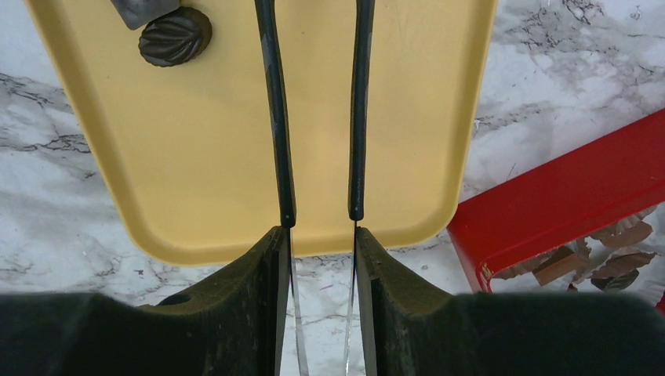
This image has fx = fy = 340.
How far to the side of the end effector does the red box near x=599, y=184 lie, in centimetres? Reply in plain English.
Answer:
17.1 cm right to line up with the red box near x=599, y=184.
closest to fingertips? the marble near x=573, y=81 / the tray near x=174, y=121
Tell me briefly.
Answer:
The tray.
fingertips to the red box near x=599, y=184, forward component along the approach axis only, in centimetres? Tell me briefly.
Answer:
5.7 cm forward.
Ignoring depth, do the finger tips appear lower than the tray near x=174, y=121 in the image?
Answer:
Yes.
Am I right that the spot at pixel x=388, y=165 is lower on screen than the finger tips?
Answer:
No.
